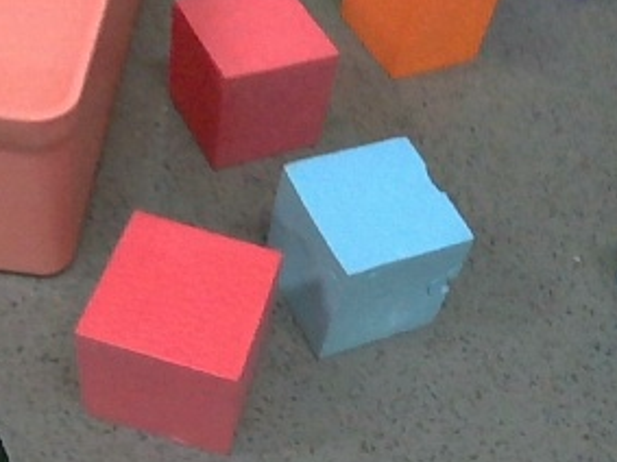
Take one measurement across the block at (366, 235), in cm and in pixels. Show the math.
Real size ≈ 8.1 cm
Endpoints: (340, 152), (398, 332)
Size in the image = √((398 − 340)² + (332 − 152)²) = 189 px
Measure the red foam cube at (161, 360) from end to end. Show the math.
Real size ≈ 7.9 cm
Endpoints: (141, 431), (200, 230)
Size in the image = √((200 − 141)² + (431 − 230)²) = 209 px
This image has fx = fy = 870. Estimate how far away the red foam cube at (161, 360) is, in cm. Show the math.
Distance = focal length × real size / size in the image = 870 × 7.9 / 209 = 32.9 cm
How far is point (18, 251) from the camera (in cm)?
35.4
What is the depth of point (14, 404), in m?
0.34
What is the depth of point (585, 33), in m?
0.54
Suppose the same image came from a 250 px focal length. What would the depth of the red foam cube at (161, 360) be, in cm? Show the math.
Distance = focal length × real size / size in the image = 250 × 7.9 / 209 = 9.4 cm
